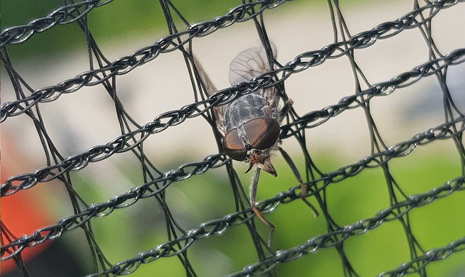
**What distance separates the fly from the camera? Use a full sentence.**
The image puts the fly at a depth of 69mm.

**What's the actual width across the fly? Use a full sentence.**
The fly is roughly 8mm across.

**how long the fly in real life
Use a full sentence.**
The longest side of the fly is approximately 21mm.

